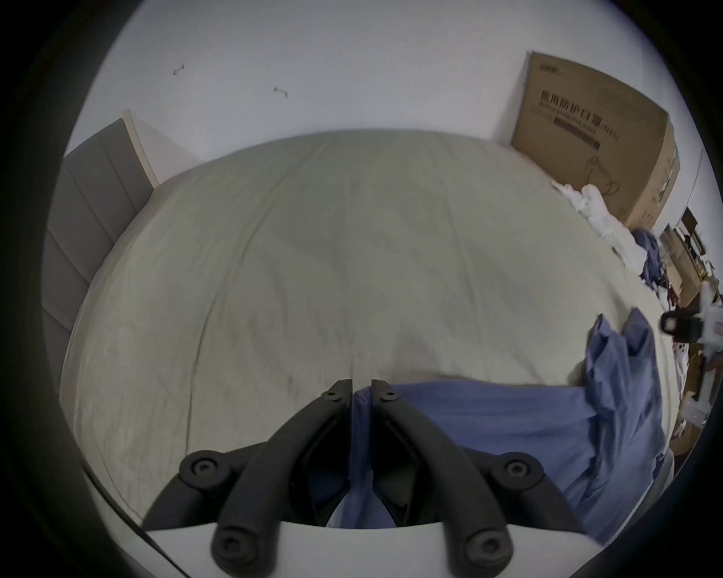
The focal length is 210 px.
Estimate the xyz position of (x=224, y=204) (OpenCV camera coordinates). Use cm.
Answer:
(-25.3, -15.9, 32.2)

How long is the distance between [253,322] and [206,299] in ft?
0.255

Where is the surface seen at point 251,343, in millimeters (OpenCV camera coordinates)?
(-102, 49, 177)

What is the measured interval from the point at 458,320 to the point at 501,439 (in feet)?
0.384

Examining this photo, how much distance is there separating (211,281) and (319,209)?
177 millimetres

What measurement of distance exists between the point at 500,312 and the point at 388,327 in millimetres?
121

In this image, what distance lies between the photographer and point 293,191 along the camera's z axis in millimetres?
325

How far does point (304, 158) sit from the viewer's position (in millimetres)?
419

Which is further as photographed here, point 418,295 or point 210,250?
point 210,250

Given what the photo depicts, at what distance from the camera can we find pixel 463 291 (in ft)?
0.679

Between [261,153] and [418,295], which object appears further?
[261,153]

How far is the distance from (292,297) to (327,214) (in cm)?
13.7

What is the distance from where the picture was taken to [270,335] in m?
0.182

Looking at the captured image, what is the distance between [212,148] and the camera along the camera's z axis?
531 millimetres

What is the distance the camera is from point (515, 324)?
184mm

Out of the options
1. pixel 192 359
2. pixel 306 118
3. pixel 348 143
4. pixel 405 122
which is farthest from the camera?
pixel 405 122

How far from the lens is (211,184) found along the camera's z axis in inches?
15.39

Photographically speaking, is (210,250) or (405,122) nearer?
(210,250)

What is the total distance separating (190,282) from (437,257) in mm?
310

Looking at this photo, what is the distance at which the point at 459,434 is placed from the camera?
13.0cm

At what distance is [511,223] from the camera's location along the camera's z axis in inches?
11.12

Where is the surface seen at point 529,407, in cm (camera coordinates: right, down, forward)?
(14.9, 10.5, 13.2)

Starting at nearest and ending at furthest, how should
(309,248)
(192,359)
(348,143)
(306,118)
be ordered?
(192,359)
(309,248)
(348,143)
(306,118)
